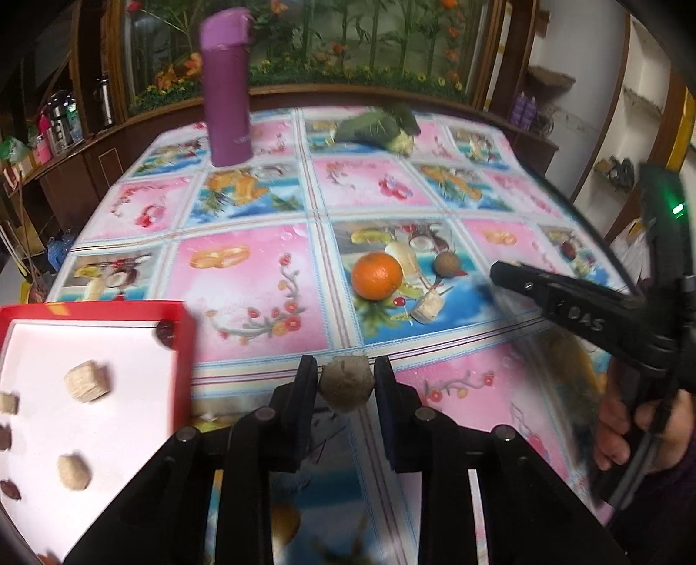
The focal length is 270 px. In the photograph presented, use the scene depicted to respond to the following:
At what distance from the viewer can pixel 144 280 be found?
0.612 feet

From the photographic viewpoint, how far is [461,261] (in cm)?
23.2

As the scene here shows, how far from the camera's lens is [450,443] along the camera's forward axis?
6.1 cm

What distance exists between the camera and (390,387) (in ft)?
0.30

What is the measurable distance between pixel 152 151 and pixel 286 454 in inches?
21.30

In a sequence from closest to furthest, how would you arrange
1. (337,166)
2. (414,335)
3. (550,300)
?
(550,300)
(414,335)
(337,166)

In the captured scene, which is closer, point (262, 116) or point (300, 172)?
point (300, 172)

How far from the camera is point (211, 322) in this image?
0.17 metres

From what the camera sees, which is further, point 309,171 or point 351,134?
point 351,134

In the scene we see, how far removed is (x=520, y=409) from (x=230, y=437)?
181 millimetres

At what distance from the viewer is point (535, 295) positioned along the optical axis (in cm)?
14.1

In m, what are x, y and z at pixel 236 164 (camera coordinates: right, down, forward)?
(-0.151, -0.180, 0.319)

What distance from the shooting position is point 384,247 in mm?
232

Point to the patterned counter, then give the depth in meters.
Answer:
(252,300), 0.186 meters

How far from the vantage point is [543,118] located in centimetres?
98.2

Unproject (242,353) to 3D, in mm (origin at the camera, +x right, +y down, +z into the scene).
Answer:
(-66, 38, 160)

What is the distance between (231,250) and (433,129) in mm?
460

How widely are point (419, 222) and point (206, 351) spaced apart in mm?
226
